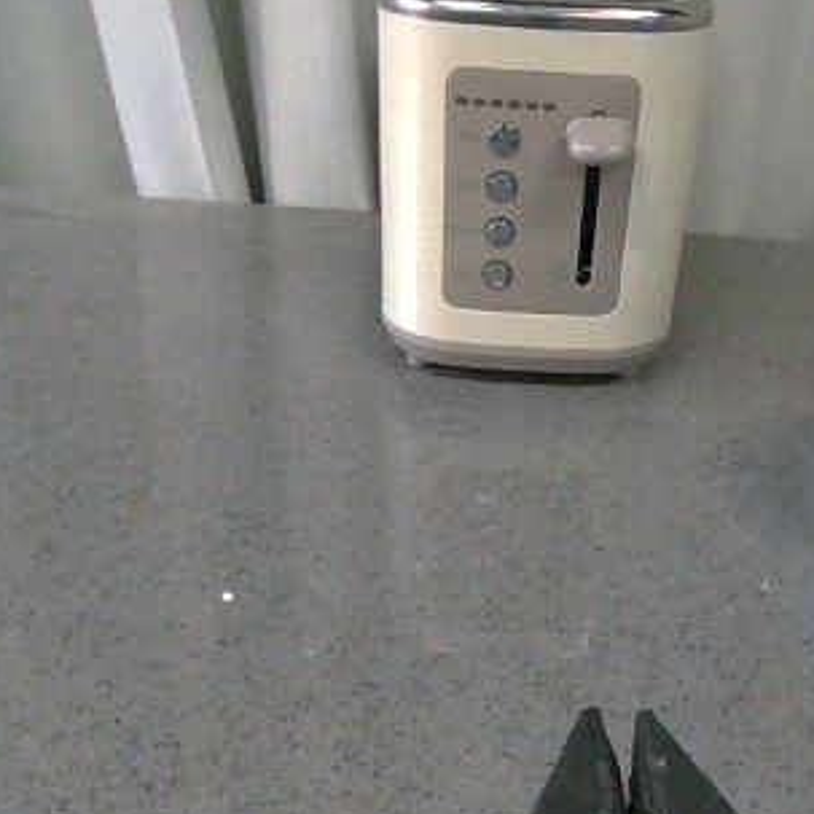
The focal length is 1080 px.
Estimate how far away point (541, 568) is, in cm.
41.6
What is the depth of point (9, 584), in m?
0.40
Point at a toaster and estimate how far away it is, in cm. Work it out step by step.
Location: (541, 63)
Edge pixels: (380, 150), (691, 160)
Apparent size = √((691 - 380)² + (160 - 150)²) = 311 px
Physical size ≈ 14.2 cm
Distance = focal length × physical size / apparent size = 1080 × 14.2 / 311 = 49.3 cm
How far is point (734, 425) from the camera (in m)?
0.52
